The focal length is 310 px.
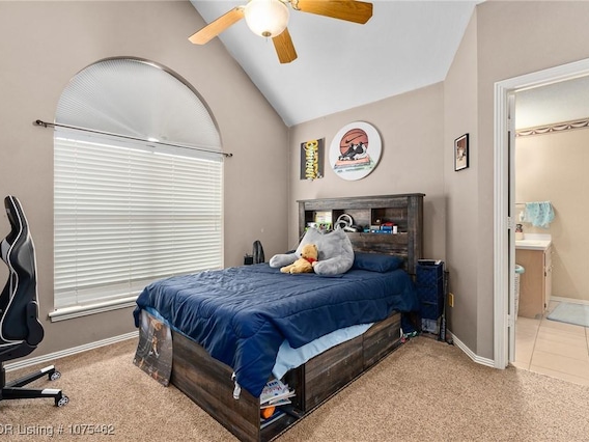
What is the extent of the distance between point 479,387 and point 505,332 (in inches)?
21.4

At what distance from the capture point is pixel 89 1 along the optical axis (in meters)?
2.76

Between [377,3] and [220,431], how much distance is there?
355cm

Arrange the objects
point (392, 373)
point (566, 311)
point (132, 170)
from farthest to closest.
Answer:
point (566, 311)
point (132, 170)
point (392, 373)

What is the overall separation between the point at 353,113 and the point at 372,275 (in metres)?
2.24

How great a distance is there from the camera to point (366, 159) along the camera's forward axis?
12.8ft

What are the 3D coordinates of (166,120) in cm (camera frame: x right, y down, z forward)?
(-143, -112, 338)

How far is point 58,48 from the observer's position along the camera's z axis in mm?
2608

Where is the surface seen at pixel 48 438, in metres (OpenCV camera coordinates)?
(-1.36, 1.20, 1.66)

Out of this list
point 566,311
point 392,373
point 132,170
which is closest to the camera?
point 392,373

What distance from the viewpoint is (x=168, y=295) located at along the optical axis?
88.1 inches

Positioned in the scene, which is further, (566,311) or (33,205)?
(566,311)

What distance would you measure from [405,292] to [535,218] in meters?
2.90

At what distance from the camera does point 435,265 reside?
3.13 metres

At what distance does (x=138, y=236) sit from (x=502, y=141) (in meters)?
3.45

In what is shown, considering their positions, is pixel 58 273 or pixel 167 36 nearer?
pixel 58 273

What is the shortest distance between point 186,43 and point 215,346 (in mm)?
3334

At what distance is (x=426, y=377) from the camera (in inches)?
92.2

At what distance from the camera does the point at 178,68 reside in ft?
11.2

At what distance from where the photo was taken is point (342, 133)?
4.11m

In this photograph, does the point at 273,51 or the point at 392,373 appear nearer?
the point at 392,373

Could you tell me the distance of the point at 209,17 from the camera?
3.56 meters

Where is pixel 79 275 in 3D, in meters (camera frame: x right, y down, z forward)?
(-2.01, 0.51, 2.81)
